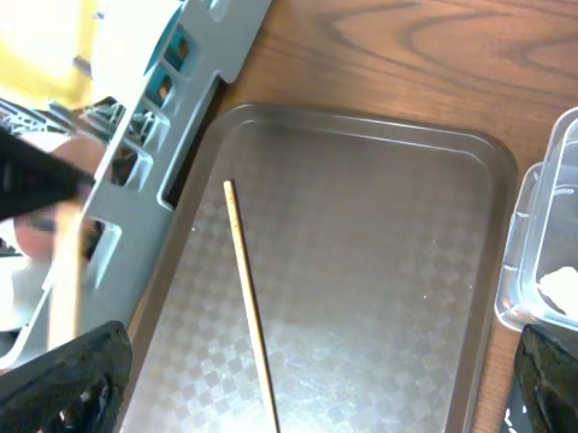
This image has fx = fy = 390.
- If I'm looking through this camera, how far away is the spot at pixel [524, 105], in cm?
- The distance between the lens and the spot at pixel [524, 105] is 33.0 centimeters.
- Is the spot at pixel [556, 239] nearer than 50 centimeters to the camera or not?
- yep
- What's the as-the-crow-flies distance from the spot at pixel [371, 332] to the spot at pixel [282, 120], in cm?
- The Euclidean distance from the spot at pixel [371, 332] to the spot at pixel [282, 120] measures 22.2 centimeters.
- How far is the spot at pixel [195, 385] away from the spot at pixel [561, 84], in cm?
- The direct distance between the spot at pixel [195, 385] and the spot at pixel [561, 84] works out to 41.9 centimeters.
- Is the spot at pixel [371, 332] nearer the camera than the spot at pixel [282, 120] is?
- yep
- Please report the distance between the lens and the spot at pixel [51, 242]. Use cm.
- Relative to the camera, the spot at pixel [51, 242] sits at a depth of 34.8 centimeters.
